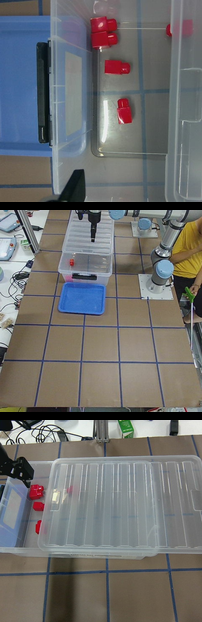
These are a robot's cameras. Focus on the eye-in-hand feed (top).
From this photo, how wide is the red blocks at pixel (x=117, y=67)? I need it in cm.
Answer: I'd put it at 3.1cm.
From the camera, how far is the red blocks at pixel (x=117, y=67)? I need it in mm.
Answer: That's 444mm.
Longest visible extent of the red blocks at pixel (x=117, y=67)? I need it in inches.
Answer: I'd guess 2.3in.
